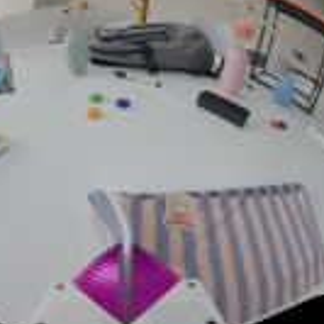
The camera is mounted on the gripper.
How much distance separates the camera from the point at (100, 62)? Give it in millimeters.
Maybe 636mm.
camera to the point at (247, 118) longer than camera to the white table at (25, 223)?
Yes.
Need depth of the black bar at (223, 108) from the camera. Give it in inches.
Roughly 18.5in from the viewpoint.
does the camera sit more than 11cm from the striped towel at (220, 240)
Yes.
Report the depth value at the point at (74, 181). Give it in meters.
0.267m or so.
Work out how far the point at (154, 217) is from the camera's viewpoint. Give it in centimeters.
Somewhere near 24.1cm.
